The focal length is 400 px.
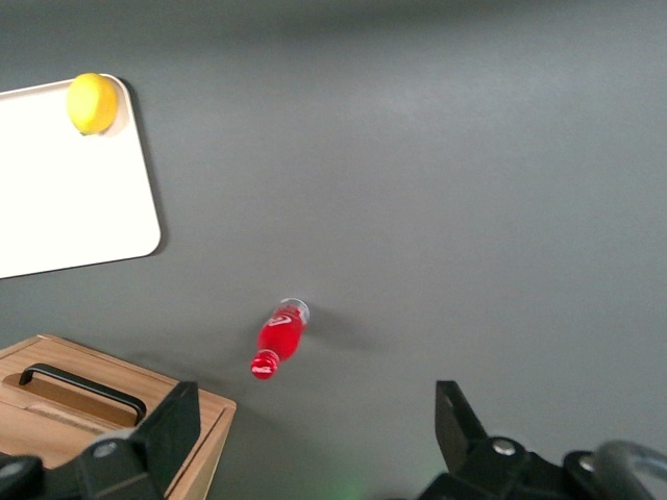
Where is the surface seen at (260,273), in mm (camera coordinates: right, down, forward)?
(-121, 35, 621)

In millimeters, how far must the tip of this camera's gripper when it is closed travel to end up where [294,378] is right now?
517

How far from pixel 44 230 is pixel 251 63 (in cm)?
41.3

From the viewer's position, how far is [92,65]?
1.914ft

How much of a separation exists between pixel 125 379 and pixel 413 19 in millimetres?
675

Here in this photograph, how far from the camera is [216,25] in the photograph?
57.0 cm

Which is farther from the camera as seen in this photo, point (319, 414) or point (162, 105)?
point (319, 414)

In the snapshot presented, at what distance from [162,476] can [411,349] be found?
55.1 cm

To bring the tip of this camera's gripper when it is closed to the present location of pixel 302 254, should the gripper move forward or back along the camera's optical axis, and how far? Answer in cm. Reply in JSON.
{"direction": "forward", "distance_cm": 46.0}

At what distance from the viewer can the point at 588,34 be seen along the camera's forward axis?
21.83 inches

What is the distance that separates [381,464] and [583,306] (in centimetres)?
40.8

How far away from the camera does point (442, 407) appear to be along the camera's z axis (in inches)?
4.87

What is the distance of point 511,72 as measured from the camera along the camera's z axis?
0.565 meters

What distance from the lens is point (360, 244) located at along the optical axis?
60.9cm

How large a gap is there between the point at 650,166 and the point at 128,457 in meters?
0.718

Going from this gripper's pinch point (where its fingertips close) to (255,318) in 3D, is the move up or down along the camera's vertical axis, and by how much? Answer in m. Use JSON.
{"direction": "down", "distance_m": 0.053}

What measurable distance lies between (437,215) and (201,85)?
394 mm

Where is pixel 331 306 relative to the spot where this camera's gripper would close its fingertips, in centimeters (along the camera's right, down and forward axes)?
(0.0, 3.4, 47.1)

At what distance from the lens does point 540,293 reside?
2.005 ft

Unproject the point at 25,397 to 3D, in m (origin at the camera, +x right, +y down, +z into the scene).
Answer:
(-0.398, 0.187, 0.506)

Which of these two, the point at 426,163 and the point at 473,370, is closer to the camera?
the point at 426,163

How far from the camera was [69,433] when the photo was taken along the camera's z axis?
1.546 feet

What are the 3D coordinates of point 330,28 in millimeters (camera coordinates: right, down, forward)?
(-10, -315, 565)

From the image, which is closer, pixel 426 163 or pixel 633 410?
pixel 426 163

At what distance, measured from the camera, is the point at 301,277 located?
620mm
